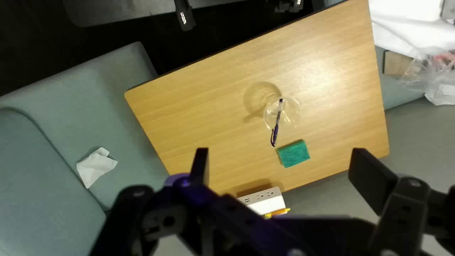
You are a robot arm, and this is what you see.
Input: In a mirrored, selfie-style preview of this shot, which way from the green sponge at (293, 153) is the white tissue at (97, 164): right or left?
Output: Right
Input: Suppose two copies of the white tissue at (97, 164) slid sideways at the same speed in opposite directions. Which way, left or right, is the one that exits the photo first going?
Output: Left
